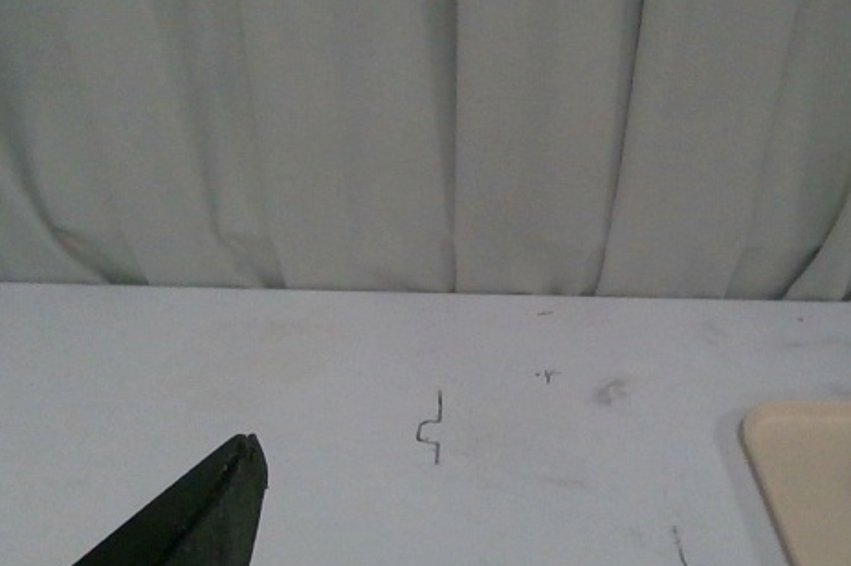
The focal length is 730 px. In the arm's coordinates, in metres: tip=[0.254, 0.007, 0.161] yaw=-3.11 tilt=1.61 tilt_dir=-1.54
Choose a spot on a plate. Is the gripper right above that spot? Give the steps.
Plate: at (811, 478)
Spot straight below the gripper: below the picture
Offset right in the picture: about 0.200 m
Offset up in the picture: about 0.252 m
Picture right, in the arm's axes = (cos(yaw), sin(yaw)) = (cos(-3.11), sin(-3.11)) = (-1.000, -0.032)
Picture up, in the arm's axes = (-sin(yaw), cos(yaw)) = (0.032, -1.000)
Move = offset right * picture right + offset up * picture up = 0.200 * (-1.000, -0.032) + 0.252 * (0.032, -1.000) = (-0.192, -0.258) m
Target = tip + move = (0.254, 0.007) + (-0.192, -0.258) = (0.062, -0.251) m
Length of the move = sqrt((-0.192)^2 + (-0.258)^2) = 0.322 m
Lined up (within 0.02 m)? 0.322 >= 0.02, so no
